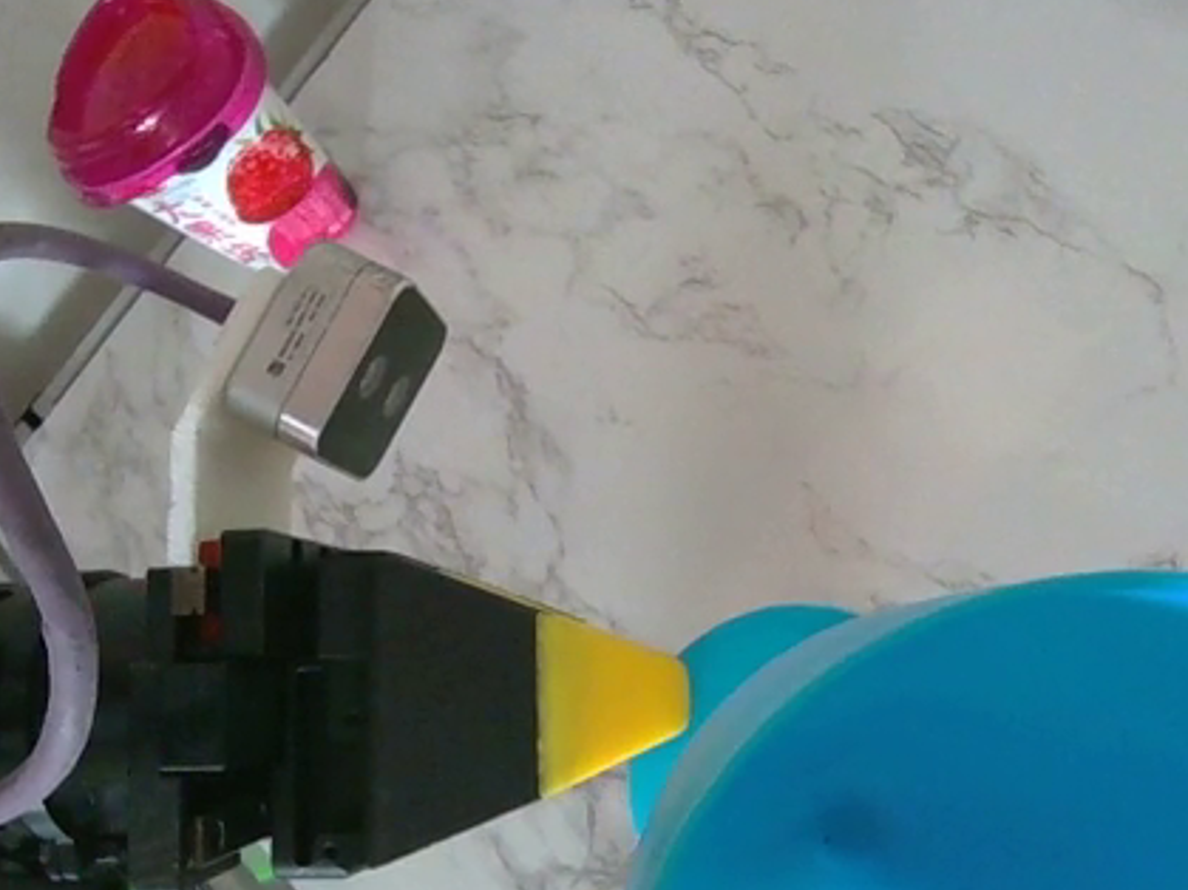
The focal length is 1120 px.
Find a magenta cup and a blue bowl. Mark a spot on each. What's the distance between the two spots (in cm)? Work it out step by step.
Magenta cup: pixel (171, 128), depth ≈ 42.9 cm
Blue bowl: pixel (1178, 837), depth ≈ 12.1 cm
Difference in the image plane ≈ 30.2 cm
Depth difference = 42.9 - 12.1 = 30.8 cm
Distance = sqrt(difference in the image plane^2 + depth difference^2) = sqrt(30.2^2 + 30.8^2) = 43.1 cm
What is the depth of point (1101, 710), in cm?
12.0
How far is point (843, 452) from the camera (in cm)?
39.0
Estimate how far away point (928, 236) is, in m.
0.402
